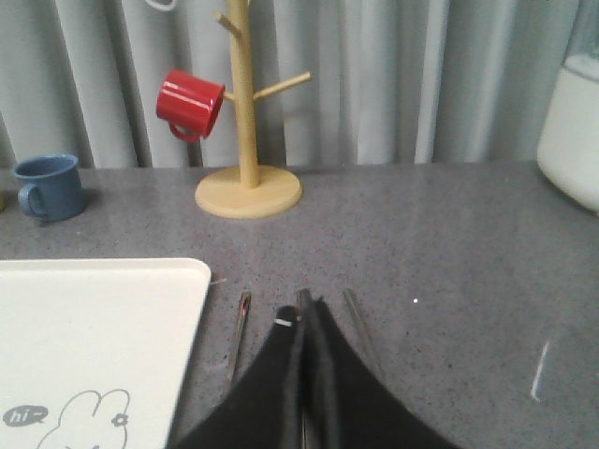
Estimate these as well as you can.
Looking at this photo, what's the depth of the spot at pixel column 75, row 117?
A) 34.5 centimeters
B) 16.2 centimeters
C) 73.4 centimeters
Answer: C)
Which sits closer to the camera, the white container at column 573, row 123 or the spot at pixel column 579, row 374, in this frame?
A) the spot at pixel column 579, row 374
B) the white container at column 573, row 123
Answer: A)
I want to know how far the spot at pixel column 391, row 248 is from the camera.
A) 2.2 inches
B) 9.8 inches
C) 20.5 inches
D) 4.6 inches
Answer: C)
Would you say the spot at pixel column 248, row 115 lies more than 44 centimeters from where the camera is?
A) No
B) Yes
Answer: B)
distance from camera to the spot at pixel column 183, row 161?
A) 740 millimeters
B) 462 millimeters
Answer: A)
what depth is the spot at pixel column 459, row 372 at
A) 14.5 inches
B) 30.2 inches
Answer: A)
